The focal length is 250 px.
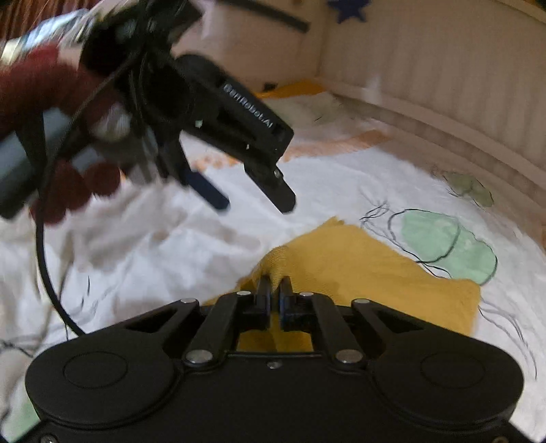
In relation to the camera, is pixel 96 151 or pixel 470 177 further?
pixel 470 177

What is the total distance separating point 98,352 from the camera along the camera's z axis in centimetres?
4.8

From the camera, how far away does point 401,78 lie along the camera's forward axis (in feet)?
3.135

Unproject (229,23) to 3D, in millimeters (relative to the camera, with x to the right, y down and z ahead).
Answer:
(-189, -820, 784)

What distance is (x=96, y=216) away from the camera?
0.243 metres

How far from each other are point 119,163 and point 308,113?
34.00 inches

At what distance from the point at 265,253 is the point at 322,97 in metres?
1.012

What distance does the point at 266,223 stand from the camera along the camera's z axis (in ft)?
1.061

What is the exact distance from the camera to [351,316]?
0.085 m

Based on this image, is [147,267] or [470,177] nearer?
[147,267]

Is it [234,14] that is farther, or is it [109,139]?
[234,14]

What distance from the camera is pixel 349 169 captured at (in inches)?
23.87

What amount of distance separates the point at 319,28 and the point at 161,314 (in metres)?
1.496

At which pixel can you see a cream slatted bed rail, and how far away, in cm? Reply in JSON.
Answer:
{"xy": [444, 88], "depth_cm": 83.7}

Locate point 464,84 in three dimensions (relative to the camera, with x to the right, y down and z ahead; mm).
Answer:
(832, -615, 759)

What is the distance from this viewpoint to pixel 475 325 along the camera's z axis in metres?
0.215

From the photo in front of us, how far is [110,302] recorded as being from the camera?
16.6 centimetres

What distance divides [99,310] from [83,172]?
0.117 m

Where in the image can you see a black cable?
(44, 272)
